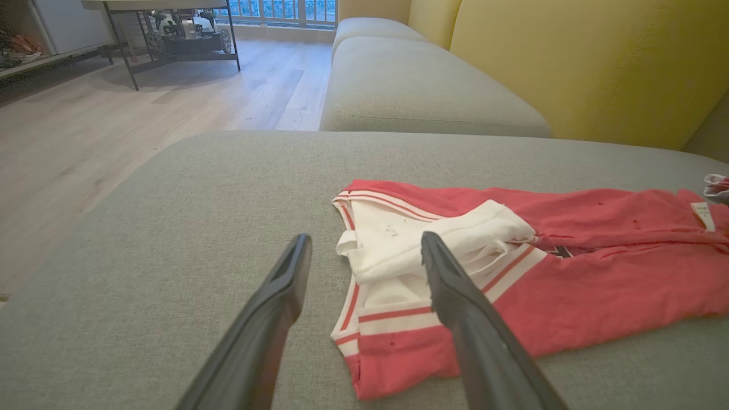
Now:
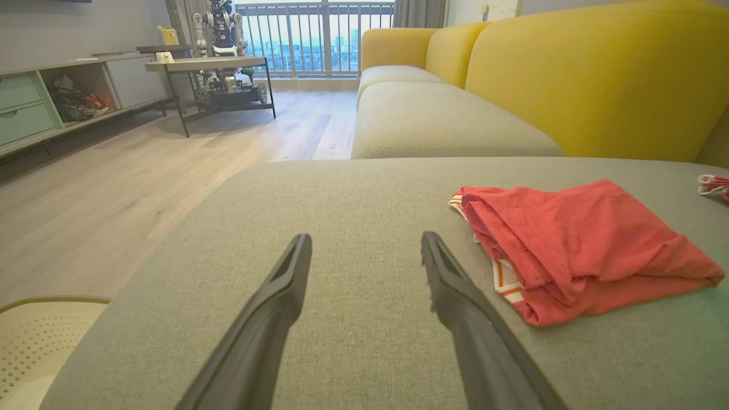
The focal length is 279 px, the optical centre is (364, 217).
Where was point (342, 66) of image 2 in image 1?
[317, 15]
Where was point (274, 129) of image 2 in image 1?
[238, 84]
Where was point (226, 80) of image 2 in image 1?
[183, 23]
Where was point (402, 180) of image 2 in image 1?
[375, 165]
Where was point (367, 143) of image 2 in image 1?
[338, 109]
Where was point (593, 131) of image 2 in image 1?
[586, 110]
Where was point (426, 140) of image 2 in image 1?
[406, 110]
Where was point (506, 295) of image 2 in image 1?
hidden
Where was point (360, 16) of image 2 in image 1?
out of view
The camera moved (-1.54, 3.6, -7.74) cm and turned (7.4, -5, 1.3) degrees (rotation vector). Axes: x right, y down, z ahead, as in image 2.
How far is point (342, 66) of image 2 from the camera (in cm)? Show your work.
In image 1: (317, 15)
Lens distortion: small
Corrected for the turn = (317, 15) rotated by (-7.4, 5, -1.3) degrees = (341, 68)
Disparity in y = 68 − 66 = 2 px, too small to triangulate
Estimated depth ≈ 364.4 cm
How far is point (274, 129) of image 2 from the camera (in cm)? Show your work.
In image 1: (238, 84)
Lens distortion: small
Corrected for the turn = (238, 84) rotated by (-7.4, 5, -1.3) degrees = (269, 132)
Disparity in x = 269 − 274 = -5 px, too small to triangulate
Estimated depth ≈ 202.1 cm
